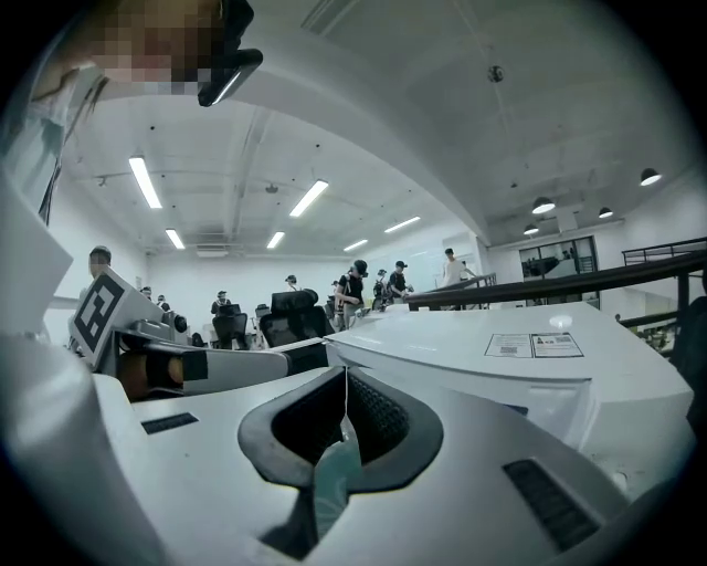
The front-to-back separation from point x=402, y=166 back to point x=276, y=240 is 3.15 meters.
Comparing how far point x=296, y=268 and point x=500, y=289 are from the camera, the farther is point x=296, y=268.
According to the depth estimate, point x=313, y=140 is 2.17 meters from the camera.
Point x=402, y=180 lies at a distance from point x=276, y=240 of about 3.70 meters.
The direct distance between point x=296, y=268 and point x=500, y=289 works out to 5.72 meters.
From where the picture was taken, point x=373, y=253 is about 5.85 meters away.
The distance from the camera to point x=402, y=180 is 3.52 meters.
